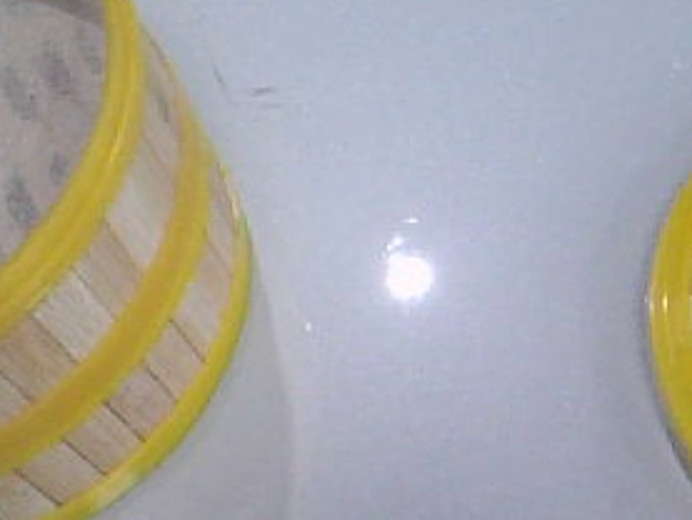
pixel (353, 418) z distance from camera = 0.447 meters
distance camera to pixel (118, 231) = 0.378 meters
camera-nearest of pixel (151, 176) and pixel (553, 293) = pixel (151, 176)
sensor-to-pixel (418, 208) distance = 0.487 meters
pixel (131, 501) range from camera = 0.448 meters
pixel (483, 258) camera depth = 0.470 meters
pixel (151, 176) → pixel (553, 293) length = 0.157 meters
